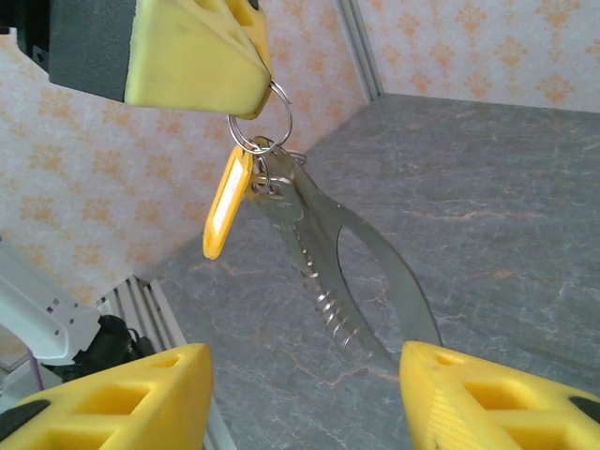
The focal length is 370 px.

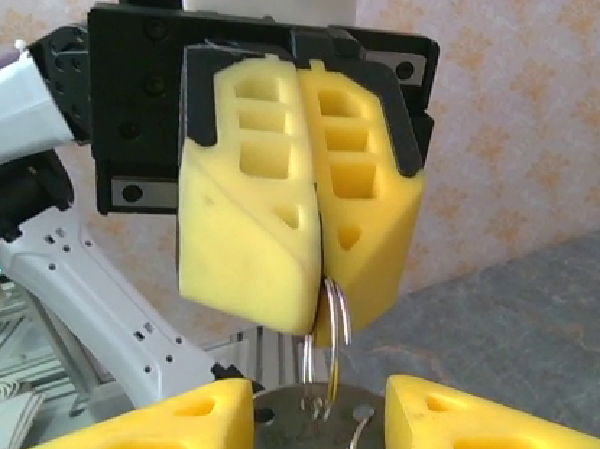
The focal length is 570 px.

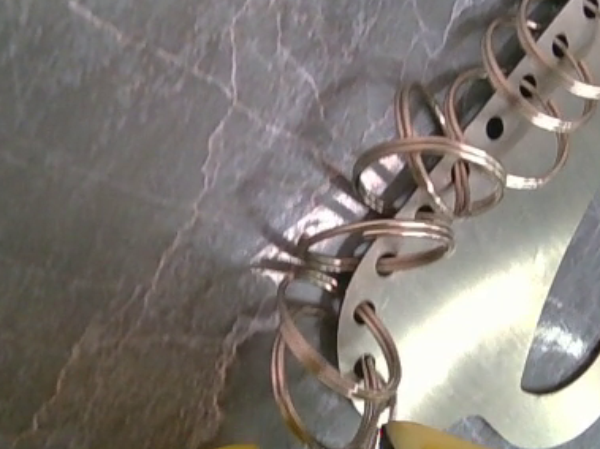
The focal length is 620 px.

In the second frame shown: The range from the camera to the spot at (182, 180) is 11 cm.
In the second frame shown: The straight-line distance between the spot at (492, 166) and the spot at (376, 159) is 66 cm.
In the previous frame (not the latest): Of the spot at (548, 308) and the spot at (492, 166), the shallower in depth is the spot at (548, 308).
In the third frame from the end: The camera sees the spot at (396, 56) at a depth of 83 cm.
